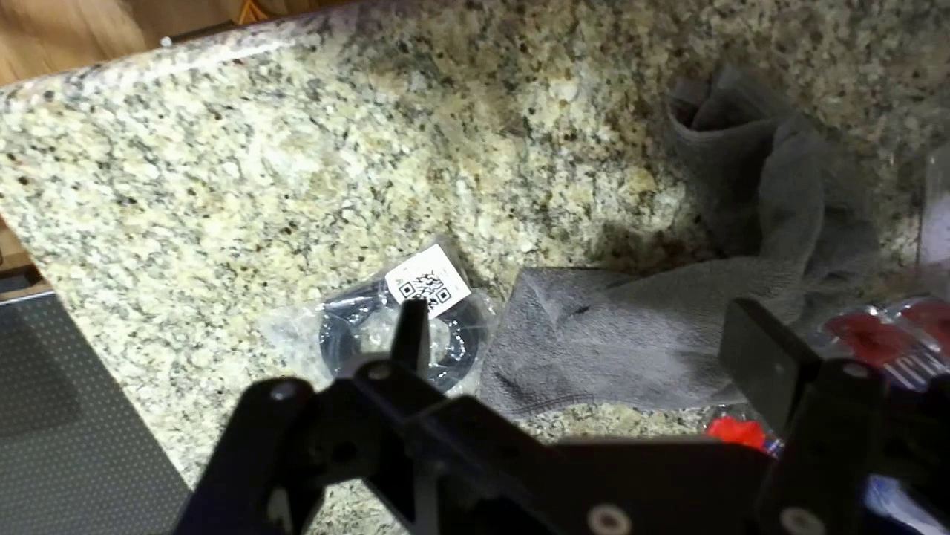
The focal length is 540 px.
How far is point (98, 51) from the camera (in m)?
1.140
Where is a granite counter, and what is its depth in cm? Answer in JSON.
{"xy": [223, 171], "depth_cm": 39.7}
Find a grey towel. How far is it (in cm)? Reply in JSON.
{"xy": [616, 334], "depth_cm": 38.3}
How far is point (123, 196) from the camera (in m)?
0.399
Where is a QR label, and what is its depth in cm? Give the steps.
Location: (426, 279)
Edges: (408, 259), (444, 312)
Size in the image = sqrt((444 - 408)^2 + (312 - 259)^2) = 64 px
Actual size ≈ 5.1 cm
Distance = focal length * actual size / size in the image = 540 * 5.1 / 64 = 43.0 cm
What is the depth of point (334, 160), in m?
0.401
